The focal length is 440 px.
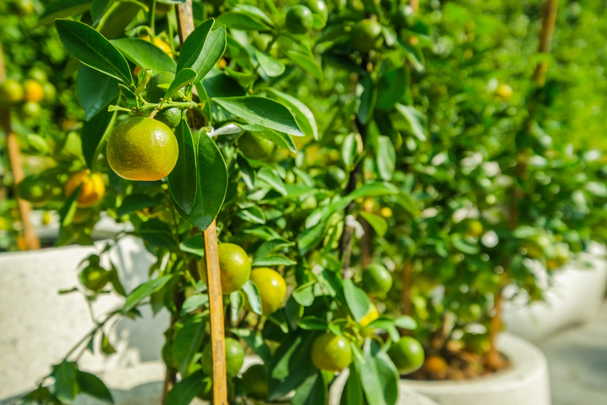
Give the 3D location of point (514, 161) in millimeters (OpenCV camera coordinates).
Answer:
(448, -87, 936)

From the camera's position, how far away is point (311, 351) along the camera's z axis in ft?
1.49

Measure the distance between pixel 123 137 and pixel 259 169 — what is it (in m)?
0.18

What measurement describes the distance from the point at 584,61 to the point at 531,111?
181cm

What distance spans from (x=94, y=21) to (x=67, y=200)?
0.80 feet

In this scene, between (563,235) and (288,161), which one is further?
(563,235)

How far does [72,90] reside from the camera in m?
1.60

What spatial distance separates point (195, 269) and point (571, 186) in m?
0.76

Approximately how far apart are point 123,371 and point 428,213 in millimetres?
769

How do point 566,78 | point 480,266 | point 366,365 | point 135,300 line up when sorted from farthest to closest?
point 566,78 > point 480,266 > point 366,365 > point 135,300

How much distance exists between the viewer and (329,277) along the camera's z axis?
0.44 metres

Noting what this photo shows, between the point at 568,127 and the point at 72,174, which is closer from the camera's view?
the point at 72,174

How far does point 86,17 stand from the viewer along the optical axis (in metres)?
0.39

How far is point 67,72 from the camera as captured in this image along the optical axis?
42cm

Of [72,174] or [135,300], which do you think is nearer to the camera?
[135,300]

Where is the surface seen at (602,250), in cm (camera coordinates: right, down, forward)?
(157, 25, 231)

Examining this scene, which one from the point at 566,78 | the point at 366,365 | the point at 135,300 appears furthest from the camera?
the point at 566,78

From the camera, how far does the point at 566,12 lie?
107 inches

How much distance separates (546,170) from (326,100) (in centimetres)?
83

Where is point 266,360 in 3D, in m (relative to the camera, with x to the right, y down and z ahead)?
(-0.04, 0.16, 0.46)

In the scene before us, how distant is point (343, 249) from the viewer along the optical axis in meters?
0.52

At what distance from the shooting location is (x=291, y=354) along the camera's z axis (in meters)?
0.46

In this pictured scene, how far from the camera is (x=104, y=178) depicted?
1.80 ft
